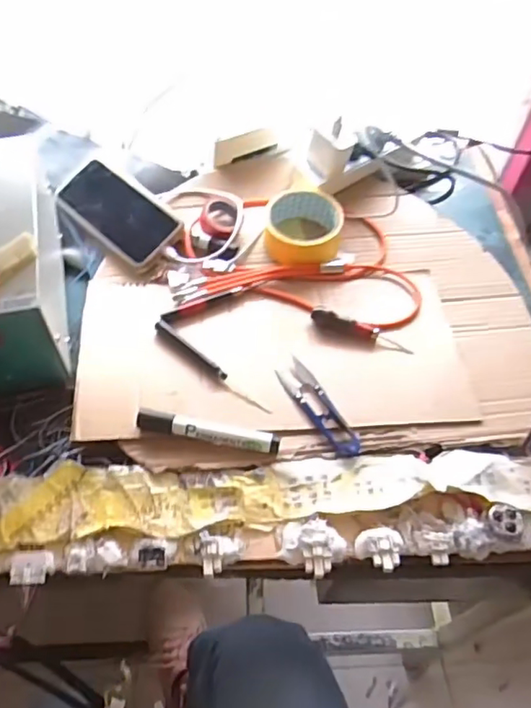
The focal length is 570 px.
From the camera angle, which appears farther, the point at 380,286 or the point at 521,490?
the point at 380,286

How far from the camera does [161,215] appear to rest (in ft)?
2.188

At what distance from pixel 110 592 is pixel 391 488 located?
3.088ft

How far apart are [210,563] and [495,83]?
3.072 feet

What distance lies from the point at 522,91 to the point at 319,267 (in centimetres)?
60.7

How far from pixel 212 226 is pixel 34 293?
0.256m

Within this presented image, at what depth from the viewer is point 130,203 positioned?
0.672 m

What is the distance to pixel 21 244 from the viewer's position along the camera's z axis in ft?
1.627

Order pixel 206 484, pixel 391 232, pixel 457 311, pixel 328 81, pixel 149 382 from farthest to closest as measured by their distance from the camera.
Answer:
pixel 328 81
pixel 391 232
pixel 457 311
pixel 149 382
pixel 206 484

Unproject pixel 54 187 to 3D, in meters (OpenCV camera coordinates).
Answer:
(-0.261, -0.207, 0.687)

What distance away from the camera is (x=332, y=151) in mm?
674

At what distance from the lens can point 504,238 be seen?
736 millimetres

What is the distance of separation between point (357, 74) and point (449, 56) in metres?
0.151

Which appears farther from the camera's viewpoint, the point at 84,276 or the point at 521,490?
the point at 84,276

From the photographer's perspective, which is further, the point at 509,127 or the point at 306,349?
the point at 509,127

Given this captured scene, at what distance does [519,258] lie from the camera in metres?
0.715

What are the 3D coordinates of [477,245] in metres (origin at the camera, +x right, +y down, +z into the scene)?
(0.254, -0.131, 0.711)

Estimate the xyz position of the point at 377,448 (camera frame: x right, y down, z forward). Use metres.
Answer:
(0.101, 0.086, 0.528)

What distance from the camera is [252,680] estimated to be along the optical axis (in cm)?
50.7

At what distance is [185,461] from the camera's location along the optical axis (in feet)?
1.677

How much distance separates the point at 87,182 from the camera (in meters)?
0.691

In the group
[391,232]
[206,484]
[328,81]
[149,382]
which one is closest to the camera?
[206,484]

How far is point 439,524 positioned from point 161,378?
0.284 meters
